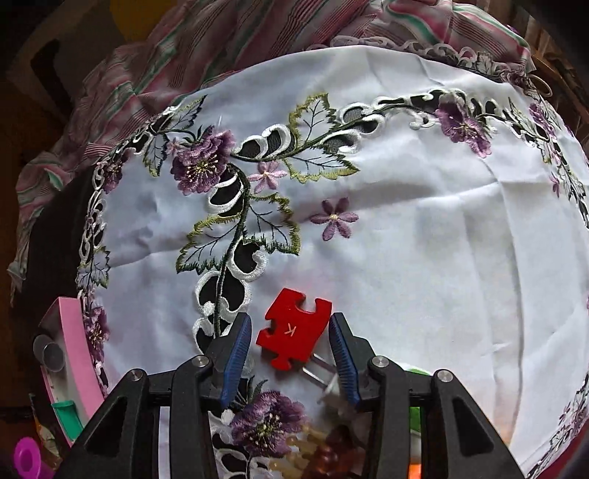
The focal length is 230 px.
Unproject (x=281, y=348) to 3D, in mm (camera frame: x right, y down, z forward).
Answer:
(-4, 49, 116)

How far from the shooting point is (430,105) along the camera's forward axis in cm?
13.2

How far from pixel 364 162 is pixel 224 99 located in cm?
14.7

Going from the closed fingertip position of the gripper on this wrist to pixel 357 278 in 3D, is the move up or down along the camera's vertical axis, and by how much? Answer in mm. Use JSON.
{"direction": "up", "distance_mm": 24}

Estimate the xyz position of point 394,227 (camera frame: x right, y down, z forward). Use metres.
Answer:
(0.065, -0.019, 0.128)

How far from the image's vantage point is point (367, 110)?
0.474 feet

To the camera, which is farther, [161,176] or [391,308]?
[161,176]

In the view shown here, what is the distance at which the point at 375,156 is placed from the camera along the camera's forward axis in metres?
0.14

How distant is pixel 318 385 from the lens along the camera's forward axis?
11.9 cm

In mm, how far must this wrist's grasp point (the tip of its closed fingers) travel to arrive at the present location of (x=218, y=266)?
59

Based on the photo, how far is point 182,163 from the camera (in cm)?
17.0

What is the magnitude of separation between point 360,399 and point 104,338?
223 mm

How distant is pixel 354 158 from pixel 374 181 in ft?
0.07

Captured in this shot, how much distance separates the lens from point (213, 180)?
15.9 centimetres

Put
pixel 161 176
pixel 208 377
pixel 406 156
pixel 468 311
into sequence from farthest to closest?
1. pixel 161 176
2. pixel 406 156
3. pixel 468 311
4. pixel 208 377

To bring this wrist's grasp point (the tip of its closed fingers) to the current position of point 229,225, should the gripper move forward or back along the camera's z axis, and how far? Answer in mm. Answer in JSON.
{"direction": "forward", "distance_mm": 20}

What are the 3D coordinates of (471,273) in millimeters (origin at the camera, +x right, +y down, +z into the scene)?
(117, 10, 111)

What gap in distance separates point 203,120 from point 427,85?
0.22m

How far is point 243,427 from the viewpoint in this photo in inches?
4.69

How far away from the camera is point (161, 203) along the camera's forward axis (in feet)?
0.54

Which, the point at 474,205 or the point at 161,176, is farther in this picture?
the point at 161,176

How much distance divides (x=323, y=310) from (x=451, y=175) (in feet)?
0.43

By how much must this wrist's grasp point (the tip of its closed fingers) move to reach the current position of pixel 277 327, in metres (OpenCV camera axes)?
(-0.007, 0.001, -0.010)

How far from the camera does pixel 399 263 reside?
12.3cm

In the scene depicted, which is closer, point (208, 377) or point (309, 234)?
point (208, 377)

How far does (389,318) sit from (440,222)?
7.0 cm

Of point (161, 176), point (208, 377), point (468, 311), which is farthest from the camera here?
point (161, 176)
